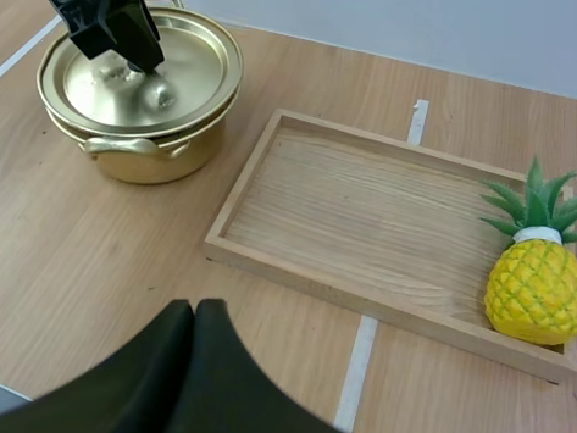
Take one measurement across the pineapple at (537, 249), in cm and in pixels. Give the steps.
Physical span ≈ 11.4 cm
Edges: (530, 342), (544, 180)
Span in the image = sqrt((544 - 530)^2 + (342 - 180)^2) = 163 px
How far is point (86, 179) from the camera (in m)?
0.43
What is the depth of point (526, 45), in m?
0.46
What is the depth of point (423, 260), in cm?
36.5
